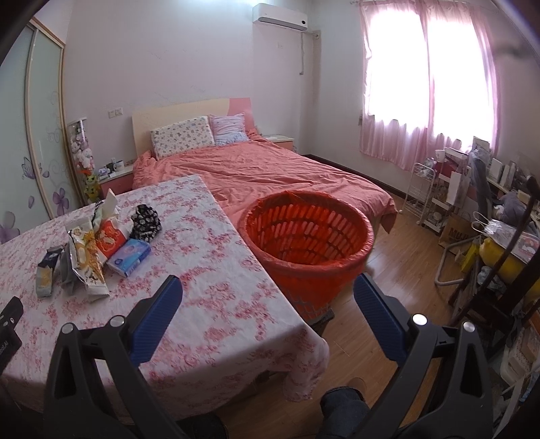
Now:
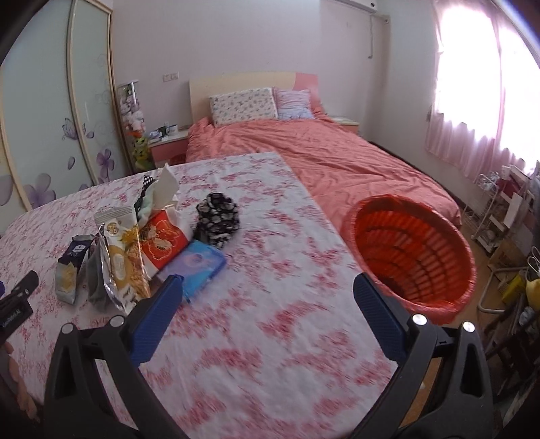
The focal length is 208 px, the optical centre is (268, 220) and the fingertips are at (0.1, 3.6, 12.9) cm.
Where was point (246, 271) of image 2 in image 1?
[163, 254]
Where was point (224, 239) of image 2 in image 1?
[149, 235]
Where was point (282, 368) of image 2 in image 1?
[182, 308]
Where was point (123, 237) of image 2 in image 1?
[84, 237]
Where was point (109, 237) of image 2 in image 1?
[75, 238]
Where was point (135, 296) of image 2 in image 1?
[92, 274]
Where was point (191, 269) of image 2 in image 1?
[127, 254]
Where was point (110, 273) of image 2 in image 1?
[76, 260]
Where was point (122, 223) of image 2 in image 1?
[83, 229]
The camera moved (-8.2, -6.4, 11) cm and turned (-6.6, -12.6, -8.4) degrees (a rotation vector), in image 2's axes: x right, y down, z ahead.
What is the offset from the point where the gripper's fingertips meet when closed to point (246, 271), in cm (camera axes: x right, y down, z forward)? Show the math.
Same point in image 1: (163, 254)
Lens distortion: large, but it mostly cancels out here
Without the rotation = (163, 254) rotated by (6.6, 12.6, 8.4) degrees = (214, 217)
Parallax in y = 217 - 271 = -54 px
Pixels from centre = 217 - 220 = -3 px
Depth = (focal length * move down - pixels from centre * move ahead) / parallax = (208 * (-6.4) - (-3) * 11) / (-54) = (-1331.2 - (-33)) / (-54) = -1298.2 / (-54) = 24.0 cm
Right of the camera ≈ -2.7 cm
Down from the camera ≈ 6.0 cm
From the fingertips = (right, down, depth) - fingertips = (-2.7, 6.0, 24.0) - (0.1, 3.6, 12.9) = (-2.8, 2.4, 11.1) cm
If I closed now, would that point be between the fingertips? no
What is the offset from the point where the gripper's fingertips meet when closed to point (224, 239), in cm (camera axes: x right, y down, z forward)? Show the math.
Same point in image 1: (149, 235)
Lens distortion: large, but it mostly cancels out here
Without the rotation = (149, 235) rotated by (6.6, 12.6, 8.4) degrees = (204, 198)
Parallax in y = 198 - 239 = -41 px
Pixels from centre = 198 - 220 = -22 px
Depth = (focal length * move down - pixels from centre * move ahead) / parallax = (208 * (-6.4) - (-22) * 11) / (-41) = (-1331.2 - (-242)) / (-41) = -1089.2 / (-41) = 26.6 cm
Right of the camera ≈ -5.8 cm
Down from the camera ≈ 2.4 cm
From the fingertips = (right, down, depth) - fingertips = (-5.8, 2.4, 26.6) - (0.1, 3.6, 12.9) = (-5.9, -1.2, 13.7) cm
If I closed now, would that point be between the fingertips? no
